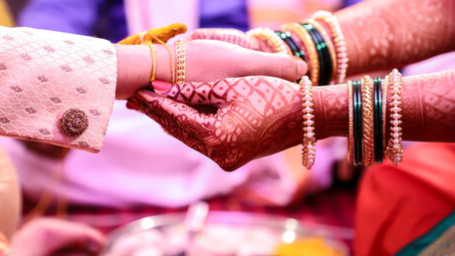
Query: Report the depth value at the black bangle at 378,121. [inches]
Result: From where the picture was taken, the black bangle at 378,121 is about 26.3 inches away.
Query: Does pixel 343,101 lie beyond 16 inches of the camera?
Result: Yep.
Query: Measure the straight-line distance from the black bangle at 378,121 to the gold bangle at 395,118. [inches]
Result: The segment joining the black bangle at 378,121 and the gold bangle at 395,118 has a length of 0.5 inches.
Query: Checking: how far is the gold bangle at 395,118 from my camera right now? [inches]
Result: As far as I can tell, the gold bangle at 395,118 is 26.1 inches from the camera.
Query: how far away is pixel 38,75 from pixel 91,111
[inches]
Result: Measured in 3D, the distance from pixel 91,111 to pixel 38,75 is 1.8 inches.
